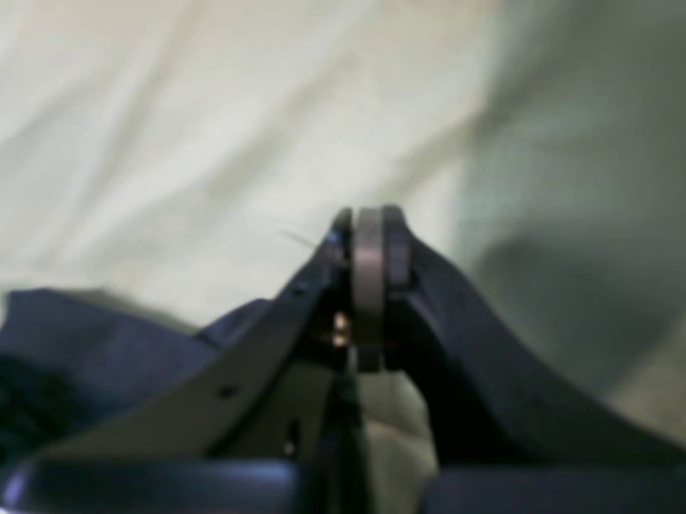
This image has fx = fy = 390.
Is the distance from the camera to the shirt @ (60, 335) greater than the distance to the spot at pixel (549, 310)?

Yes.

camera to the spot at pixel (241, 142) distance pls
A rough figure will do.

218 mm.

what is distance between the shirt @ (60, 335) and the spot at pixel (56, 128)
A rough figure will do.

128 mm.

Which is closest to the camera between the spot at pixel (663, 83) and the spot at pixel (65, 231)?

The spot at pixel (663, 83).

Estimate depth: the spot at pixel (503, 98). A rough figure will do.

188 mm.

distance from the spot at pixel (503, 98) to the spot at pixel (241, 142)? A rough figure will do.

138 mm.

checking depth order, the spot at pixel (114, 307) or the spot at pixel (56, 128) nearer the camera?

The spot at pixel (114, 307).

